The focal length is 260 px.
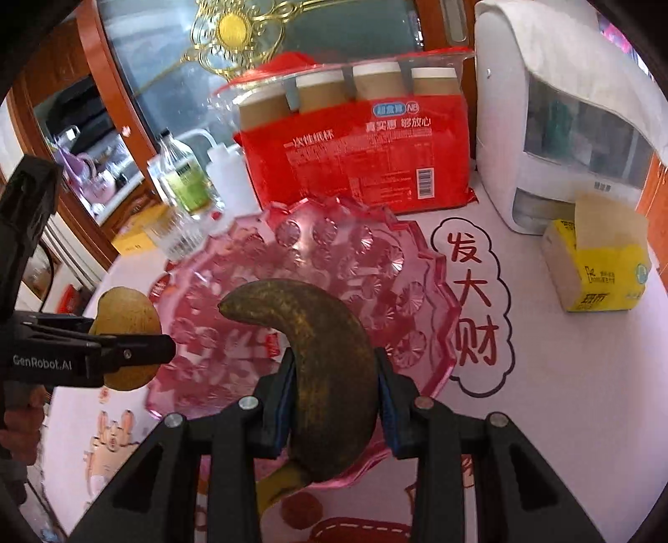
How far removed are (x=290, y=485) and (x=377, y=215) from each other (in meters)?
0.22

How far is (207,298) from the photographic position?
0.828 feet

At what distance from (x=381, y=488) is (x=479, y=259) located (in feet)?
0.80

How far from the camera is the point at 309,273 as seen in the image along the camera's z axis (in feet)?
0.92

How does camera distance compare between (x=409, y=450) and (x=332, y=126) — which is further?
(x=332, y=126)

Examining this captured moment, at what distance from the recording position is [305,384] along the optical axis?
0.09 metres

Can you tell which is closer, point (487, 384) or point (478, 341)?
point (487, 384)

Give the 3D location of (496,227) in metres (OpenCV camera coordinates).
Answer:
(0.205, -0.076, 0.272)

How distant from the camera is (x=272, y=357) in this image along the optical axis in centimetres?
23.2

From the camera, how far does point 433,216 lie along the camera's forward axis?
30.7 centimetres

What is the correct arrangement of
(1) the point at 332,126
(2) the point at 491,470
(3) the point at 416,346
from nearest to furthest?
(2) the point at 491,470
(3) the point at 416,346
(1) the point at 332,126

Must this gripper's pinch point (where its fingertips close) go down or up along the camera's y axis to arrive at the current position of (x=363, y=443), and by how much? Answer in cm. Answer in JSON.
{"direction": "down", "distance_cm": 2.6}

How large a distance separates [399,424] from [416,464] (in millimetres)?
127

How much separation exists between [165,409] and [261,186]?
26.1cm

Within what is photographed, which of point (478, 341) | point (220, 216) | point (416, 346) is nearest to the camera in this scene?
point (416, 346)

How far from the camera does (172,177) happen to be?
373 mm

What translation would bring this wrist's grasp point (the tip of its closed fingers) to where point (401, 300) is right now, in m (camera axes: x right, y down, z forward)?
(0.053, -0.026, 0.075)

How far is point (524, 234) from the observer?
0.839 ft

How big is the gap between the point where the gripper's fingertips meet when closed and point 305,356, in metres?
0.04

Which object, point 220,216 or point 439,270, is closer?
point 439,270

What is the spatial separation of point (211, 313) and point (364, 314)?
0.16 metres

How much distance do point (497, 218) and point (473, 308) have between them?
0.502 ft

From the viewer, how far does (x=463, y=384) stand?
0.594ft

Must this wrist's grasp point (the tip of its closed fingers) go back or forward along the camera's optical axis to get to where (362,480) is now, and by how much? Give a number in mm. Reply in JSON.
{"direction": "forward", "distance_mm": 24}

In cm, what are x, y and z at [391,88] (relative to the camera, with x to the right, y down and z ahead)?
(6.1, -21.3, 20.7)

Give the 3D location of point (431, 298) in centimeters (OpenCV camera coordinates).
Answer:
(6.9, 0.8, 17.3)

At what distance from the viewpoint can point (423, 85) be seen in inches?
7.88
